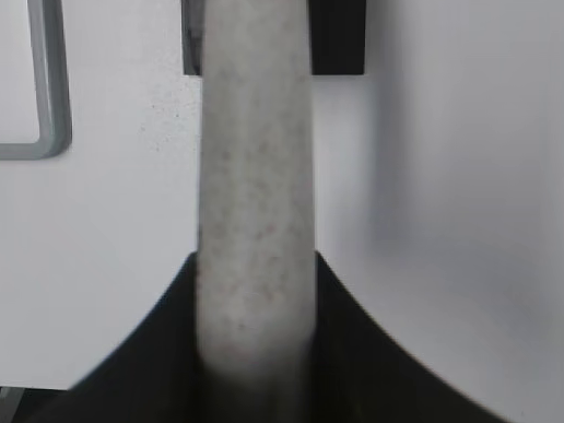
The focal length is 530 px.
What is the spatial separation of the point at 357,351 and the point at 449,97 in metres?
0.179

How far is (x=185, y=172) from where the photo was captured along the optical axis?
249 mm

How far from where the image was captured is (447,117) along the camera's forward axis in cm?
23.6

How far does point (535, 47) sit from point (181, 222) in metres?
0.173

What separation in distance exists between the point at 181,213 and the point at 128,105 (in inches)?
2.21

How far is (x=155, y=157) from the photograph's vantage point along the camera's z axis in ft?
0.814

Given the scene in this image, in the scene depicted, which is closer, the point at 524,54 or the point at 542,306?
the point at 524,54

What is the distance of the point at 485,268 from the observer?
0.254 meters

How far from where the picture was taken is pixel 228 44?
0.081 m

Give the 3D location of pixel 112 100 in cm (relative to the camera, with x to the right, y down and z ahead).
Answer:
(-7.8, -5.1, 24.2)

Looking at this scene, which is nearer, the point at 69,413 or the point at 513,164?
the point at 69,413

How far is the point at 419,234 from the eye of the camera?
0.825 feet

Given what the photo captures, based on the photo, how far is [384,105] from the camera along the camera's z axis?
23.6cm

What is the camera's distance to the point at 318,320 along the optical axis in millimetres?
90

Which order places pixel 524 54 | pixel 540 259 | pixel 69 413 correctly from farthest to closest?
pixel 540 259
pixel 524 54
pixel 69 413

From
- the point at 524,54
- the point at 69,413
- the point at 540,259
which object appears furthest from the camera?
the point at 540,259

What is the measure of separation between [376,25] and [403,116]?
0.134ft

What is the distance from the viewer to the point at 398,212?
24.9 centimetres

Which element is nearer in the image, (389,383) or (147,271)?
(389,383)

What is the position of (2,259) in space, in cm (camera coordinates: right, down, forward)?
(-14.0, 2.4, 26.6)

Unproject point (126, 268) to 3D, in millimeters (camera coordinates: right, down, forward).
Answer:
(-77, 28, 264)

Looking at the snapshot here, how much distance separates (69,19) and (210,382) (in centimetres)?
20.6

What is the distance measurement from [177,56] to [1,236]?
0.126m
